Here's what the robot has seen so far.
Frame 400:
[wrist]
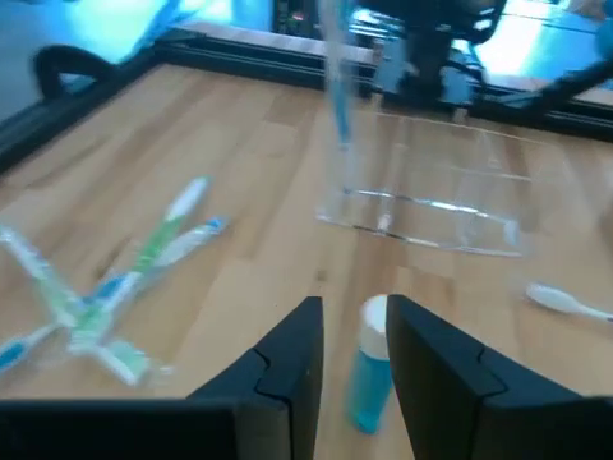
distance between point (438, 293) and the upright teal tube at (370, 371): 5.3 inches
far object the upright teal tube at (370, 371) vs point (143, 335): Point (143, 335)
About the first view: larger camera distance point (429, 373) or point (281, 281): Point (281, 281)
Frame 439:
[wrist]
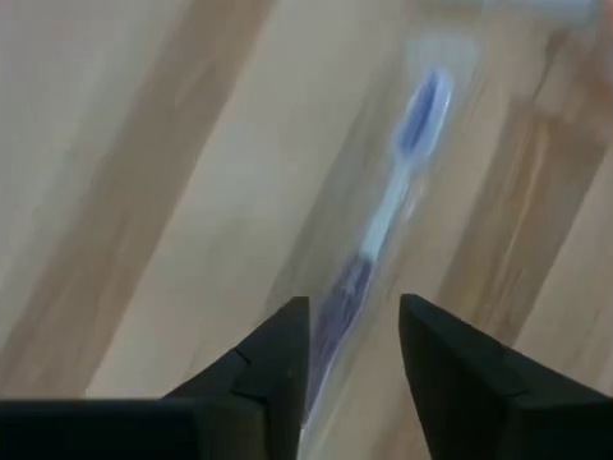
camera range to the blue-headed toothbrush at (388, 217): 5.8 inches
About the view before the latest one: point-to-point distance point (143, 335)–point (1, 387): 3.1 inches
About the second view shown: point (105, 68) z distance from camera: 5.9 inches
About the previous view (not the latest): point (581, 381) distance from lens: 10.2 inches
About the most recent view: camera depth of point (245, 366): 2.6 inches
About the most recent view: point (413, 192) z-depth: 5.8 inches
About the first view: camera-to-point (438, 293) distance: 12.2 inches
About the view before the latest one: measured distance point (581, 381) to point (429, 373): 10.0 inches
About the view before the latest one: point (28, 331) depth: 10.4 inches
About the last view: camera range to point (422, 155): 5.8 inches
